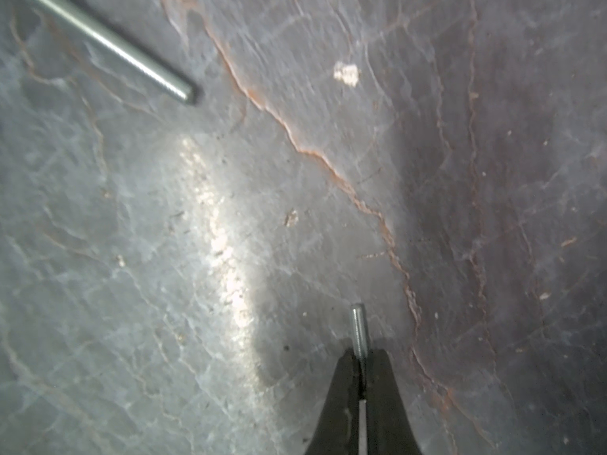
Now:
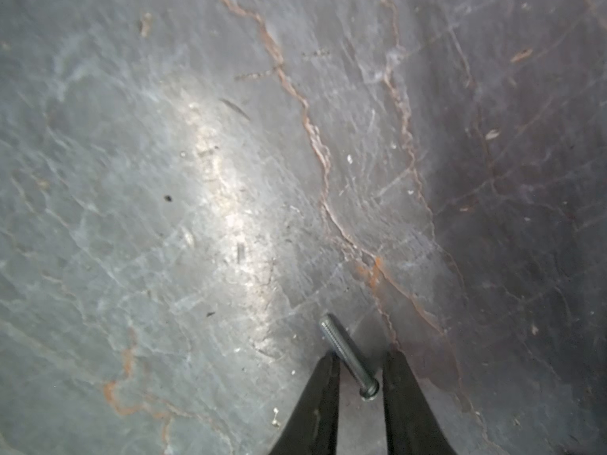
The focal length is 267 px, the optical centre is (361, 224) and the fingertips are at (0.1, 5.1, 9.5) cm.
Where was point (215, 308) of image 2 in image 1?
[310, 435]
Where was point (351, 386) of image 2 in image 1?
out of view
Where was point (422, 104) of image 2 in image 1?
[495, 275]
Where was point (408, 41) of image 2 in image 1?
[489, 231]
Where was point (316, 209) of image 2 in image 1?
[406, 353]
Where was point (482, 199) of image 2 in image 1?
[533, 343]
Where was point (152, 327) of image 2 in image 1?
[252, 454]
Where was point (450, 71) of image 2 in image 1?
[517, 253]
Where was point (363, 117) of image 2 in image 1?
[450, 285]
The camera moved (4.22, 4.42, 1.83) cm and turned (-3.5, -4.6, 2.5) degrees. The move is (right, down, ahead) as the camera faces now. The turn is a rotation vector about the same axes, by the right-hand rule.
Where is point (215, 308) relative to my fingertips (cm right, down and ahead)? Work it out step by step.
Same point in image 1: (310, 435)
Lens distortion: small
Without the rotation = (310, 435) rotated by (3.5, 4.6, -2.5) degrees = (342, 409)
Shift in x = 342 - 215 = 127 px
Pixels from centre = 342 - 361 = -19 px
Depth = (focal length * move right - pixels from centre * move ahead) / shift = (267 * 4.22 - (-19) * 1.83) / 127 = (1126.74 - (-34.77)) / 127 = 1161.51 / 127 = 9.1 cm
Right of the camera ~ -5.0 cm
Down from the camera ~ 2.7 cm
From the fingertips = (right, down, depth) - fingertips = (-5.0, 2.7, 9.1) - (0.1, 5.1, 9.5) = (-5.1, -2.4, -0.4) cm
Would the fingertips close on that exact spot? no
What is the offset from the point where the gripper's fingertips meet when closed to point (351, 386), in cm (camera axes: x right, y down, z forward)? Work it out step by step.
Same point in image 1: out of view, so can't triangulate
Estimated depth ~ 10.3 cm
Right of the camera ~ -0.4 cm
Down from the camera ~ 5.9 cm
From the fingertips = (right, down, depth) - fingertips = (-0.4, 5.9, 10.3) - (0.1, 5.1, 9.5) = (-0.5, 0.8, 0.8) cm
Would the fingertips close on that exact spot? maybe
